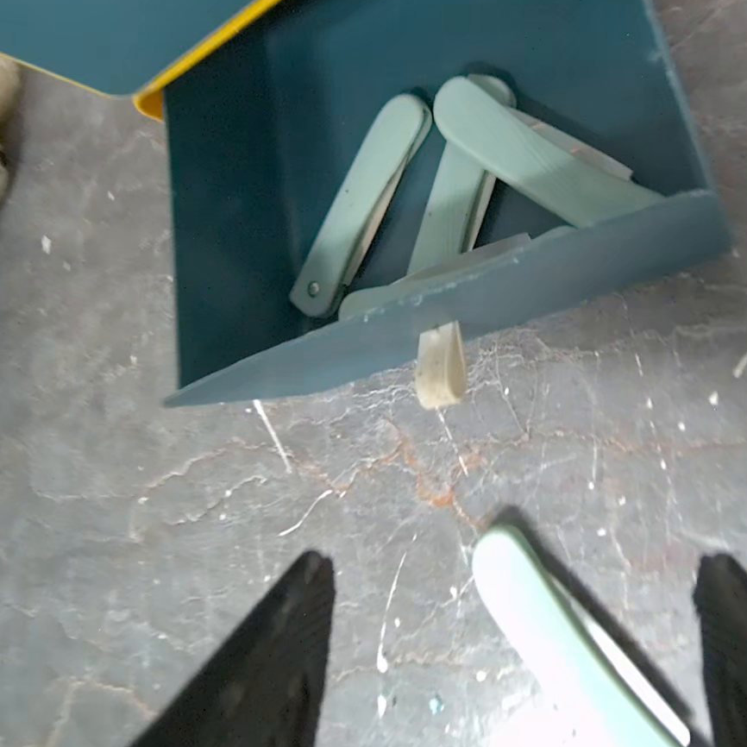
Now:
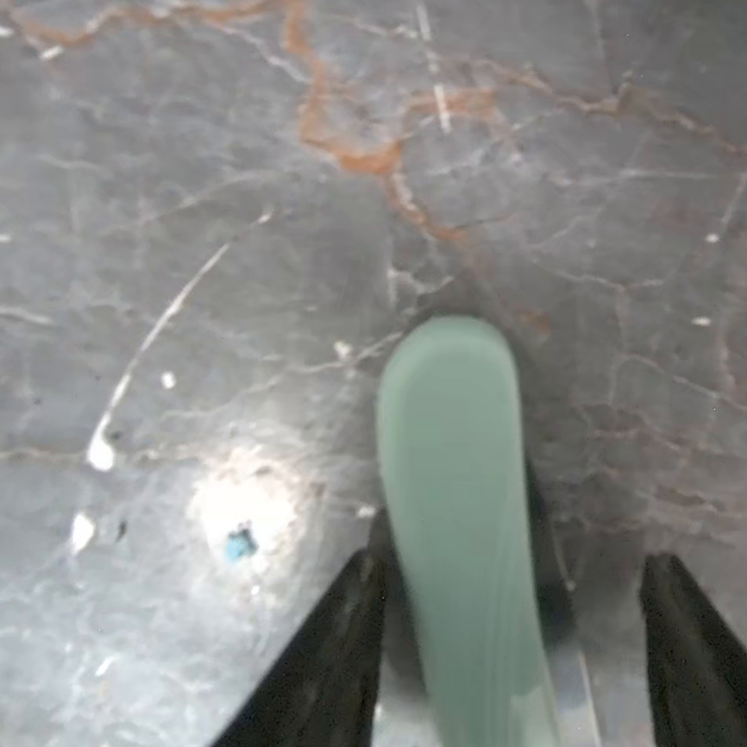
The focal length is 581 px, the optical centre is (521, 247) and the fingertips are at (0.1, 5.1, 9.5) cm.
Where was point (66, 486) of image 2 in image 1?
[373, 682]
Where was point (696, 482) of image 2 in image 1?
[631, 630]
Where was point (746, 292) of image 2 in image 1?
[618, 510]
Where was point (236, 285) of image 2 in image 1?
[411, 570]
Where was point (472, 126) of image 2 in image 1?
[476, 469]
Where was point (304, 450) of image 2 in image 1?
[450, 647]
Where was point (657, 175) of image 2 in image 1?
[555, 463]
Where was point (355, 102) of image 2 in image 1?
[433, 475]
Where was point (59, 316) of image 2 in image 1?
[360, 601]
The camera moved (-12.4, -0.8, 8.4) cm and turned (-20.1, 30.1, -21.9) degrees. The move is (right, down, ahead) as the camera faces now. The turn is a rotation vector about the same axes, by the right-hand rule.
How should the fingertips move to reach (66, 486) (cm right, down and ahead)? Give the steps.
Same point in image 1: (373, 682)
Lens distortion: small
Without the rotation = (373, 682) rotated by (20.1, -30.1, 21.9) degrees = (-134, 365)
Disparity in x = -134 − 66 = -200 px
Pixels from centre = -134 − 521 = -655 px
Depth = (focal length × move right − pixels from centre × move ahead) / disparity = (581 × (-12.4) − (-655) × 8.4) / (-200) = (-7204.4 − (-5502)) / (-200) = -1702.4 / (-200) = 8.5 cm
Right of the camera ≈ -6.6 cm
Down from the camera ≈ 3.3 cm
Offset = (right, down, depth) − fingertips = (-6.6, 3.3, 8.5) − (0.1, 5.1, 9.5) = (-6.7, -1.8, -1.0) cm
Between the fingers? no
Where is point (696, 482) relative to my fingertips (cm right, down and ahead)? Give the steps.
Same point in image 1: (631, 630)
Lens distortion: small
Without the rotation = (631, 630) rotated by (20.1, -30.1, 21.9) degrees = (219, 361)
Disparity in x = 219 − 696 = -477 px
Pixels from centre = 219 − 521 = -302 px
Depth = (focal length × move right − pixels from centre × move ahead) / disparity = (581 × (-12.4) − (-302) × 8.4) / (-477) = (-7204.4 − (-2536.8)) / (-477) = -4667.6 / (-477) = 9.8 cm
Right of the camera ≈ 3.0 cm
Down from the camera ≈ 3.7 cm
Offset = (right, down, depth) − fingertips = (3.0, 3.7, 9.8) − (0.1, 5.1, 9.5) = (2.9, -1.4, 0.3) cm
Between the fingers? maybe
